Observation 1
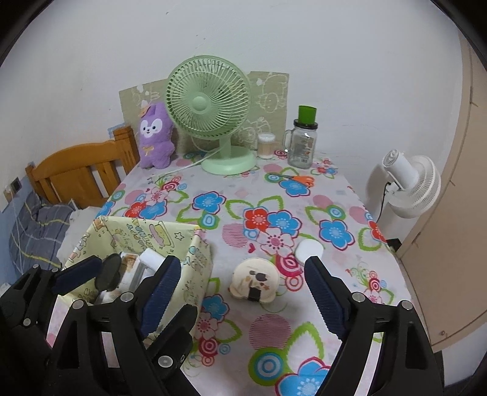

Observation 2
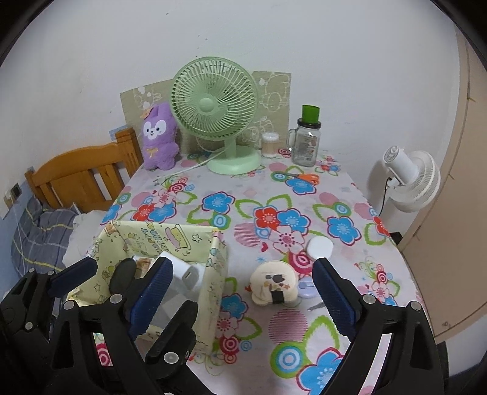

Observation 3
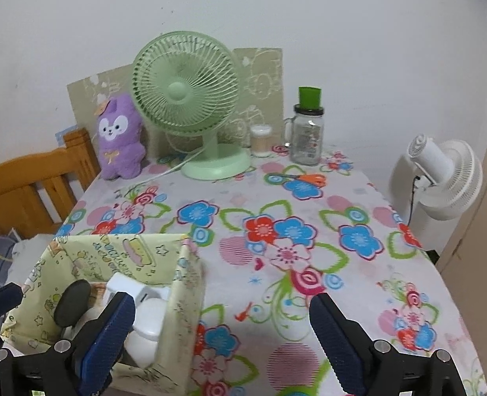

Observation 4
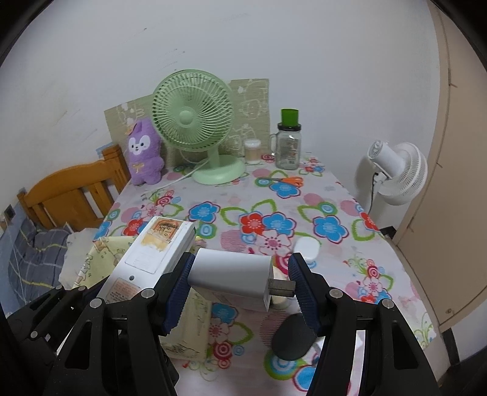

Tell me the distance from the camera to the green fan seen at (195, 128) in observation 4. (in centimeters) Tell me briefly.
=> Approximately 39.4 centimeters.
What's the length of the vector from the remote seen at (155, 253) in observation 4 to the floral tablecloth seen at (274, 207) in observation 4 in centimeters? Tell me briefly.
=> Roughly 33.9 centimeters.
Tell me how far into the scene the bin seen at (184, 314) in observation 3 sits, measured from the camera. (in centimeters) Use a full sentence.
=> The camera is 19.5 centimeters from the bin seen at (184, 314) in observation 3.
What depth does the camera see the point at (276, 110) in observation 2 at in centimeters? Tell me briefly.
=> That's 57.2 centimeters.
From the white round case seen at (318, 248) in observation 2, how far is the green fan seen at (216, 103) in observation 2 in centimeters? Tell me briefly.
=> Close to 35.6 centimeters.
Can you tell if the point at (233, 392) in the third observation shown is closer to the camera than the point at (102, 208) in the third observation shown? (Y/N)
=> Y
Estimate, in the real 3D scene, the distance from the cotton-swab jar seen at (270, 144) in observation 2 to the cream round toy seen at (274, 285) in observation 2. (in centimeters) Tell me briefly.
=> I get 44.7 centimeters.
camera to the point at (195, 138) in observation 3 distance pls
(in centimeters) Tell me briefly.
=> The depth is 66.8 centimeters.
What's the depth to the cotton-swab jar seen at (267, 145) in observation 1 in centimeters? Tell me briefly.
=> Around 57.0 centimeters.
